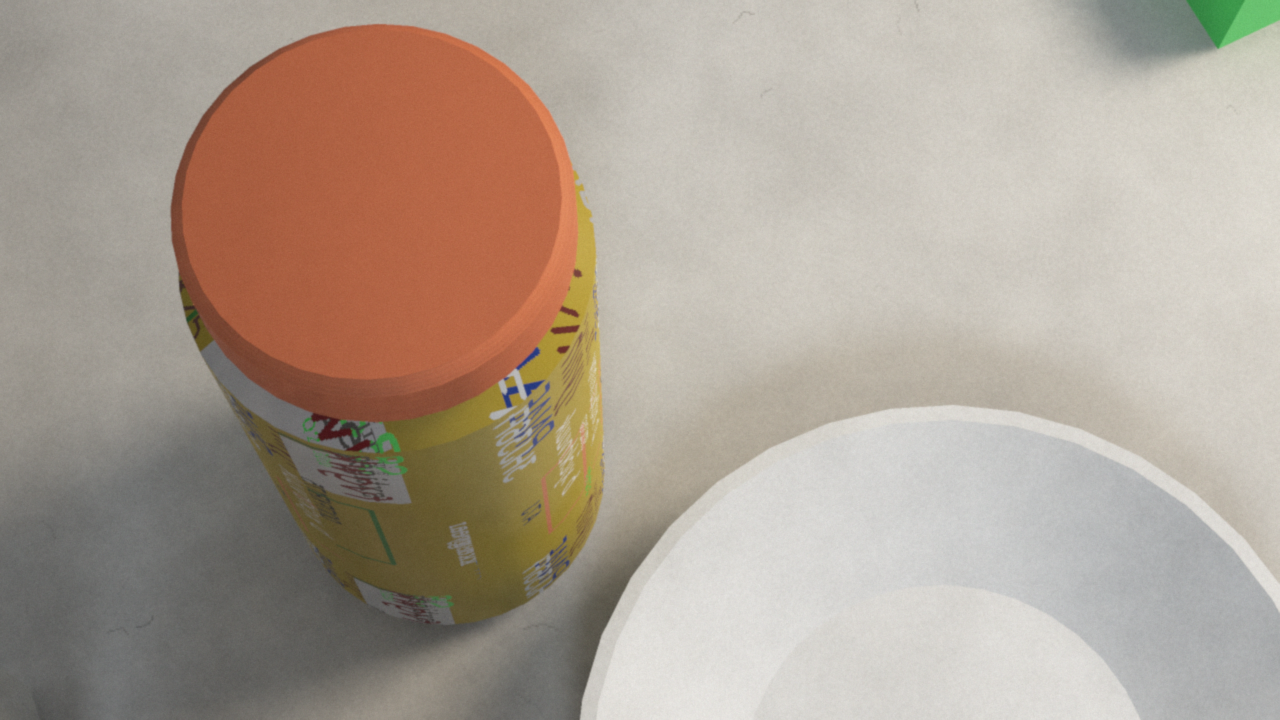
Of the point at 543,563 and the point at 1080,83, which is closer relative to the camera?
the point at 543,563

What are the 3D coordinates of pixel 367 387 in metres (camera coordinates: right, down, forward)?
(-0.037, 0.004, 0.298)

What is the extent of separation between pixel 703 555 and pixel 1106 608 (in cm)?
8.0

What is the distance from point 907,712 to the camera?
1.385ft

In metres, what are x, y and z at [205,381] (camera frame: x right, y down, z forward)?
(-0.089, 0.004, 0.448)

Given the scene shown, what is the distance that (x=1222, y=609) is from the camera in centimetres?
41.6

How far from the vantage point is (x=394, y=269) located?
302 millimetres

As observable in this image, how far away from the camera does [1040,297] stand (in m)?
0.455

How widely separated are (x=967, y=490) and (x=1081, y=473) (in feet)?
0.072

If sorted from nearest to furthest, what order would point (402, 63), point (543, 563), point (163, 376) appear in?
point (402, 63) → point (543, 563) → point (163, 376)

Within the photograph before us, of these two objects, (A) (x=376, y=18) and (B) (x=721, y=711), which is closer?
(B) (x=721, y=711)

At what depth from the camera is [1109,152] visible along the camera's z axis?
465mm

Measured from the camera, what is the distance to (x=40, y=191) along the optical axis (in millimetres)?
461

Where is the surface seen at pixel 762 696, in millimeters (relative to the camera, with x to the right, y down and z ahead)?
(24, 65, 423)

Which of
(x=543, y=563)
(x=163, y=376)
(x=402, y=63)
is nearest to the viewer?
(x=402, y=63)

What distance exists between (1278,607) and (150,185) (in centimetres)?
24.4

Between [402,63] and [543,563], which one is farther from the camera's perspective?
[543,563]

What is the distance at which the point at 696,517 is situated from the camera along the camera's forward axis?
0.416m

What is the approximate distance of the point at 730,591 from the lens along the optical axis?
42.0 cm

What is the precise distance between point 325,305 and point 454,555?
0.281 feet

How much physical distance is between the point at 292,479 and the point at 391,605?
0.074m

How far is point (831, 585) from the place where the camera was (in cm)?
42.8
